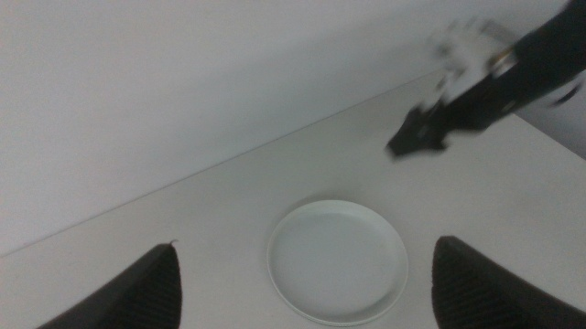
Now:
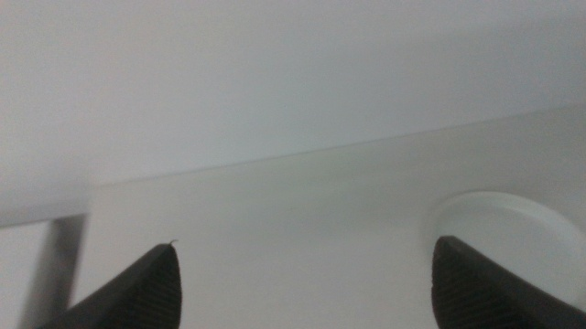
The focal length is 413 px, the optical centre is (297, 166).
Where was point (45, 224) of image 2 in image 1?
out of view
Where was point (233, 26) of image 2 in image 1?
[4, 106]
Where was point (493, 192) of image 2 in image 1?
[316, 202]
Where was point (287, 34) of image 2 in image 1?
[73, 100]
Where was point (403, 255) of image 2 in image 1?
[249, 288]
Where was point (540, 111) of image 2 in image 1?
[346, 108]
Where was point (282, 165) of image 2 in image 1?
[114, 224]
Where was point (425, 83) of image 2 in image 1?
[237, 110]
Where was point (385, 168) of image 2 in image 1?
[220, 199]
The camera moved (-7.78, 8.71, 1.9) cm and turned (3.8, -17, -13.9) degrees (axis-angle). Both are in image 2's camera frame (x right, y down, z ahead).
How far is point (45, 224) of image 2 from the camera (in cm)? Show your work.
Match in image 1: out of view, so can't triangulate
Depth ≈ 60.3 cm
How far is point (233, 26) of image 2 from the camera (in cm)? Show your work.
Match in image 1: (4, 106)
Lens distortion: small
Without the rotation = (4, 106) rotated by (-3.8, 17, 13.9) degrees = (177, 95)
Parallax in y = 95 − 26 = 69 px
Pixels from centre = 95 − 166 = -71 px
Depth = (focal length × move down − pixels from centre × move ahead) ÷ parallax = (413 × 8.71 − (-71) × 1.9) ÷ 69 = (3597.23 − (-134.9)) ÷ 69 = 3732.13 ÷ 69 = 54.1 cm
